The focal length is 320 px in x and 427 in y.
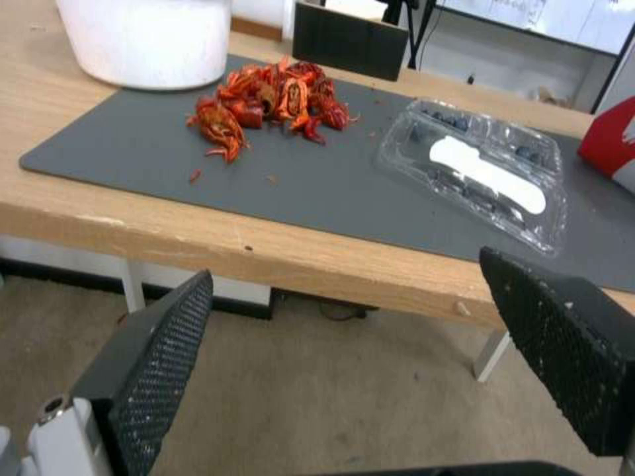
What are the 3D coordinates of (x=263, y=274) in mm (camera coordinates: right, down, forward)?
(-40, 19, 246)

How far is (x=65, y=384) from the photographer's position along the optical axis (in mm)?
952

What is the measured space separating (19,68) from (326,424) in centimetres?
92.6

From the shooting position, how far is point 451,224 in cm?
31.9

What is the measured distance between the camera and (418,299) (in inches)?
9.97

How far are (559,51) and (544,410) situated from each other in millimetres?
2586

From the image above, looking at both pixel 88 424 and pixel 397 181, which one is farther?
pixel 397 181

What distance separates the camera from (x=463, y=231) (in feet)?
1.027

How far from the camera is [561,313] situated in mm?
79

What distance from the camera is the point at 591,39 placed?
2.438 meters

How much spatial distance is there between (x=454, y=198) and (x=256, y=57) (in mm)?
429

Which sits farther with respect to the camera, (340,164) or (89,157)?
(340,164)

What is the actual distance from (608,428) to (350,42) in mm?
659

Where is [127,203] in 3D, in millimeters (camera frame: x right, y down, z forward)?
(-149, -22, 251)

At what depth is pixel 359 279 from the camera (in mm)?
246

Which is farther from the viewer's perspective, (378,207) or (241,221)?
(378,207)

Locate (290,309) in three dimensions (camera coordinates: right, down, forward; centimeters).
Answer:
(-10.1, 20.4, 127.3)

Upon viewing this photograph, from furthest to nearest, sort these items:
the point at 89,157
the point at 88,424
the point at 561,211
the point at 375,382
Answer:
1. the point at 375,382
2. the point at 561,211
3. the point at 89,157
4. the point at 88,424

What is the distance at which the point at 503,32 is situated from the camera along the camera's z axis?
2.629m

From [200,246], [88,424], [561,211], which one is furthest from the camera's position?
[561,211]

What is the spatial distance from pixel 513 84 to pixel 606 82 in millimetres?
686

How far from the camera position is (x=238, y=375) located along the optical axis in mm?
1048

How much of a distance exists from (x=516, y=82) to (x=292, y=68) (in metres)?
3.068
